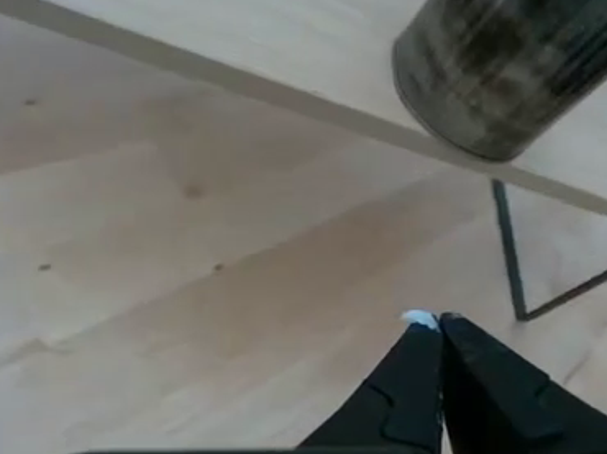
1. How far does the TCP still need to travel forward to reach the level of the cup near (547, 7)? Measure in cm. A rough figure will do.
9 centimetres.
2. For the fingers to point straight at the cup near (547, 7), how much horizontal and vertical travel is needed? Measure in cm. A rough figure will do.
4 centimetres to the right, 7 centimetres up.
